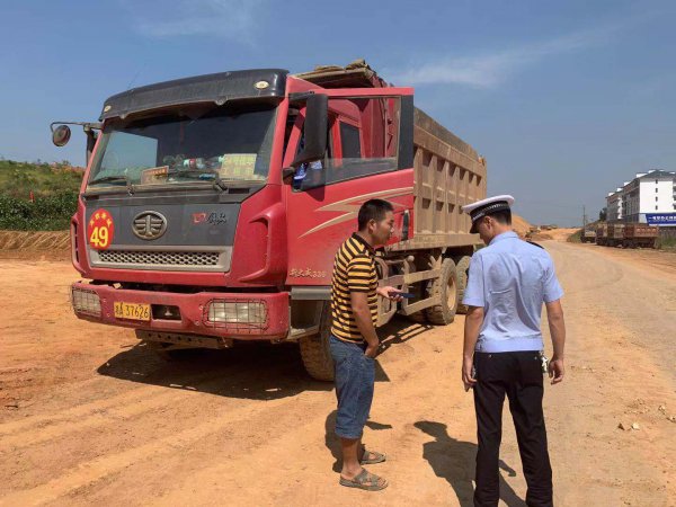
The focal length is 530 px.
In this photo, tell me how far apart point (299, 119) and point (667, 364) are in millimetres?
5215

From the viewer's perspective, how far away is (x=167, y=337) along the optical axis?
4926mm

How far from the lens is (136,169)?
16.6ft

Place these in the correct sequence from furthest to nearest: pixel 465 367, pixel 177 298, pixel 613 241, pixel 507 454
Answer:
pixel 613 241, pixel 177 298, pixel 507 454, pixel 465 367

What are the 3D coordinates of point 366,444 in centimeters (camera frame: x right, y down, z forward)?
(21, 142, 396)

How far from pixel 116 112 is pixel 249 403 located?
124 inches

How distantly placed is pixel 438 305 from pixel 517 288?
5.71m

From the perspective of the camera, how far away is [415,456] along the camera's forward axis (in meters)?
3.78

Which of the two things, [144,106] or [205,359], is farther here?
[205,359]

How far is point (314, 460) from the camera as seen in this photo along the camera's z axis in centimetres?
370

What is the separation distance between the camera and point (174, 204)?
15.2 feet

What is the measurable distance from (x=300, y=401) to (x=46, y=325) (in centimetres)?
521

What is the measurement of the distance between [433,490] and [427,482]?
11 centimetres

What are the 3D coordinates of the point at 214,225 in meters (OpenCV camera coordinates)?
(-1.04, -0.23, 4.47)

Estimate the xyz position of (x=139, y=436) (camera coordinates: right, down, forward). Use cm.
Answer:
(-152, 140, 406)

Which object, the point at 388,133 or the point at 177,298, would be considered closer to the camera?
the point at 177,298

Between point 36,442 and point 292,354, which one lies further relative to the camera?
point 292,354

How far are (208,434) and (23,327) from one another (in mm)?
5333

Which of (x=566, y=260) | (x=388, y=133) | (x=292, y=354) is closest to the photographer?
(x=388, y=133)

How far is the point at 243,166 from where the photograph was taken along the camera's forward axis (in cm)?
458

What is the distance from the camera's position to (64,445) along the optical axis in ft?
12.6

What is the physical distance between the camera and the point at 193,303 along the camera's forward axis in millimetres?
4508

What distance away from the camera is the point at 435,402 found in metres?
4.96
